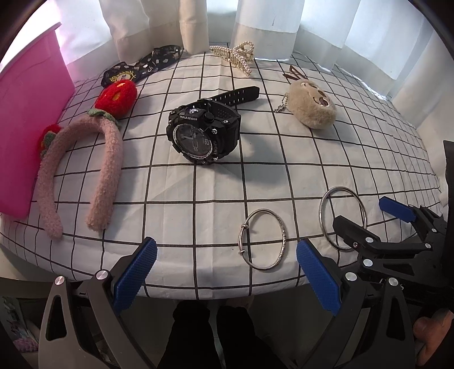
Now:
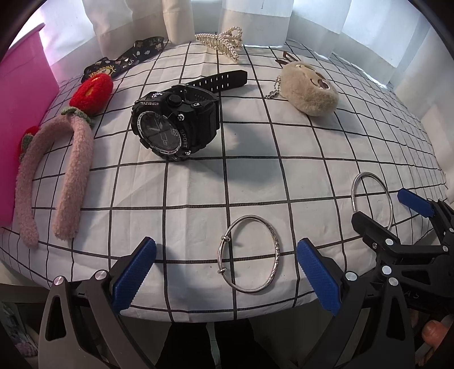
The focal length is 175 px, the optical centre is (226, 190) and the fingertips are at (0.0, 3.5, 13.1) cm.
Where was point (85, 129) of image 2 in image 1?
[116, 132]
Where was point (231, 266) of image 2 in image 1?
[248, 249]
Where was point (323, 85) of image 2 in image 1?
[324, 103]
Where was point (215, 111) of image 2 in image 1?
[238, 126]
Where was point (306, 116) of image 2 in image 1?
[308, 129]
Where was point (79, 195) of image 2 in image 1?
[112, 191]
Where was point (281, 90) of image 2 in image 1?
[288, 105]
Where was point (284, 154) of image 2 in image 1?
[289, 161]
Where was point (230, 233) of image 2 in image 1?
[248, 223]
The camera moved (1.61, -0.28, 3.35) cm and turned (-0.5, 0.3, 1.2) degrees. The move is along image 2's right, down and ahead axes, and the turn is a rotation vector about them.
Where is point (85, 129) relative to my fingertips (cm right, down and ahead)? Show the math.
Same point in image 1: (116, 132)
Lens distortion: too large to triangulate
Depth ~ 12.2 cm
Right of the camera ~ -14.0 cm
Down from the camera ~ -6.0 cm
Offset = (right, down, depth) - fingertips = (-14.0, -6.0, 12.2) - (0.0, 3.5, 13.1) = (-14.0, -9.5, -0.9) cm
Between the fingers? no
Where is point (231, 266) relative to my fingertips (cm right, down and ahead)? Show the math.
Same point in image 1: (248, 249)
Lens distortion: too large to triangulate
Depth ~ 11.1 cm
Right of the camera ~ 0.3 cm
Down from the camera ~ 5.2 cm
Offset = (right, down, depth) - fingertips = (0.3, 5.2, 11.1) - (0.0, 3.5, 13.1) = (0.3, 1.7, -2.0) cm
Between the fingers? maybe
